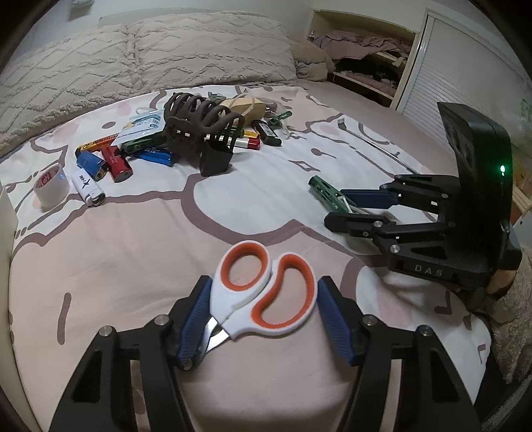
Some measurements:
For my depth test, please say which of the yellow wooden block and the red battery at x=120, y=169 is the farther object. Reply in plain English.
In terms of distance to the camera, between the yellow wooden block and the red battery at x=120, y=169 the larger belongs to the yellow wooden block.
